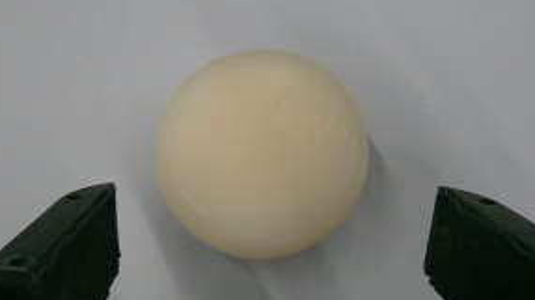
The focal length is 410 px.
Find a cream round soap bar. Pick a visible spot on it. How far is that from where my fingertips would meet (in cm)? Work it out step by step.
Where the fingertips would meet: pixel (264, 198), depth: about 11.2 cm
Cream round soap bar: pixel (261, 148), depth: about 12.0 cm
Forward = object depth - fingertip depth = 12.0 - 11.2 = 0.8 cm
Right of the fingertips: about 0.0 cm
Down from the fingertips: about -1.4 cm
Distance = sqrt(forward^2 + right^2 + down^2) = sqrt(0.8^2 + 0.0^2 + (-1.4)^2) = 1.6 cm
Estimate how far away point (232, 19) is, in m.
0.171
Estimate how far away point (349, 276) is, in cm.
14.1
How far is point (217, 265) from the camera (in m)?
0.146
